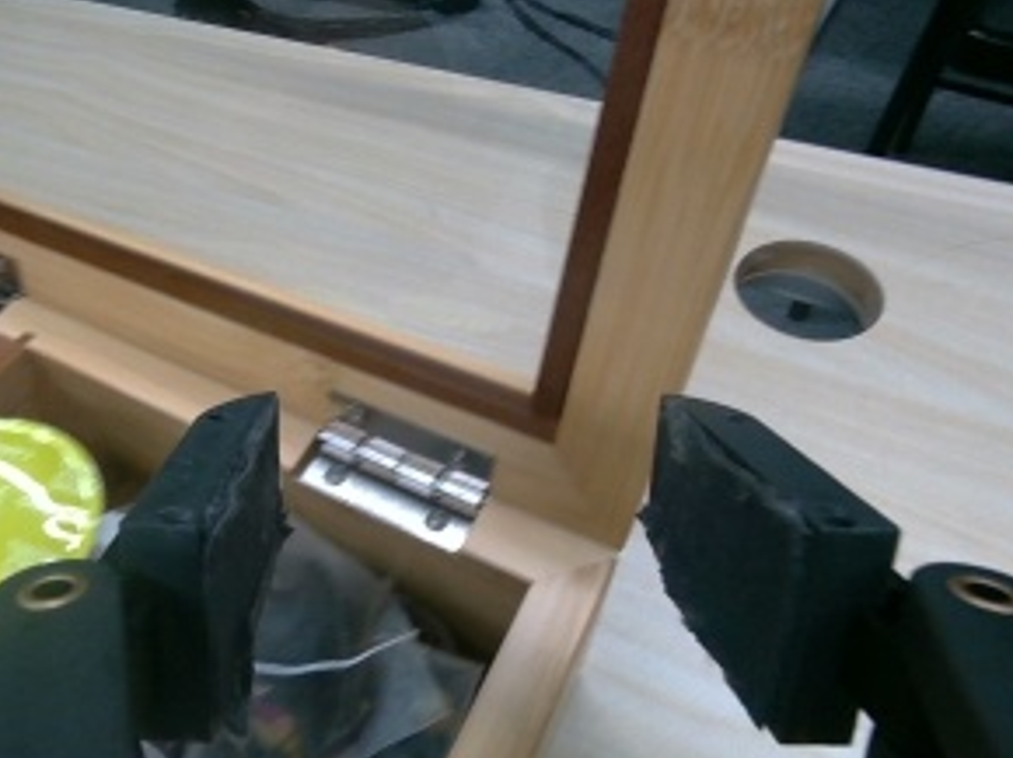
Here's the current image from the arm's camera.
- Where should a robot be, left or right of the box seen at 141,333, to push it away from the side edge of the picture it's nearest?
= left
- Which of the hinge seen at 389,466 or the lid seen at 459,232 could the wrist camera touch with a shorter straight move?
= the hinge
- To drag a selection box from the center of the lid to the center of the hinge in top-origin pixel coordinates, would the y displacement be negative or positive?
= positive
